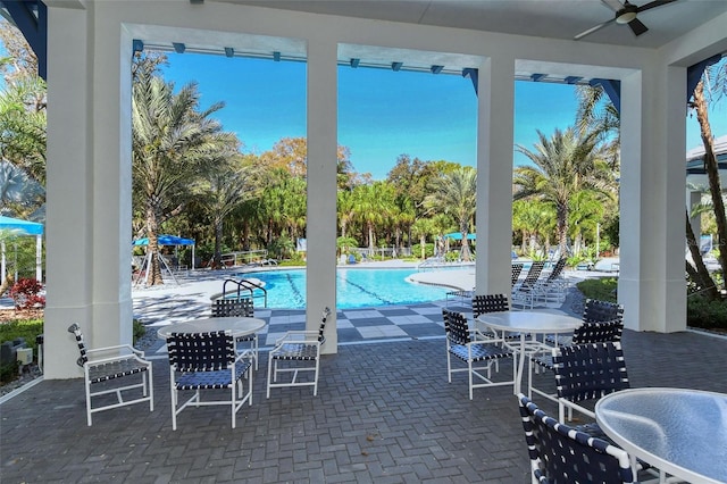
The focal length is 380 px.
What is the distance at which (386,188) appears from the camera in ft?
90.7

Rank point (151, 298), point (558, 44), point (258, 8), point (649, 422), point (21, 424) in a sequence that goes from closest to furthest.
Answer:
point (649, 422)
point (21, 424)
point (258, 8)
point (558, 44)
point (151, 298)

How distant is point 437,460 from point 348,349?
297cm

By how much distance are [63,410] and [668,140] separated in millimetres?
9041

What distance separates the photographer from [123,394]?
13.0 ft

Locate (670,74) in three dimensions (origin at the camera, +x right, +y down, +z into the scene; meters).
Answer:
(5.19, -2.83, 6.43)

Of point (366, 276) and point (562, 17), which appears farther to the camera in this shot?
point (366, 276)

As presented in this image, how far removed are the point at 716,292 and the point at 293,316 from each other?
859 centimetres

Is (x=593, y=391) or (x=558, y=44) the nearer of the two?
(x=593, y=391)

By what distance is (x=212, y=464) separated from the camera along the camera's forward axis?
8.79 feet

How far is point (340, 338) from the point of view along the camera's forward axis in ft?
20.6

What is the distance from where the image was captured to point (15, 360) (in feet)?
14.8

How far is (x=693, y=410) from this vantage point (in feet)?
6.26

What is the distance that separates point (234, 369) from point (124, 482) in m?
1.00

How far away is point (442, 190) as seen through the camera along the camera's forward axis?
24.5m

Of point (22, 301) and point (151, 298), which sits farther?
point (151, 298)

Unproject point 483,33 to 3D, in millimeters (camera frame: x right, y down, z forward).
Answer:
(1843, -3205, 5859)

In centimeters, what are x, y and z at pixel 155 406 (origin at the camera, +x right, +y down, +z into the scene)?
(-201, 158, 367)

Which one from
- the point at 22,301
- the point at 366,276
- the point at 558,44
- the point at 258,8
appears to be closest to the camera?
the point at 258,8

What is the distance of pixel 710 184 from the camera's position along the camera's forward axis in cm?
746

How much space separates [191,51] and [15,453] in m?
5.63

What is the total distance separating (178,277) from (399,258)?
1586cm

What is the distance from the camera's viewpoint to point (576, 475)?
140 centimetres
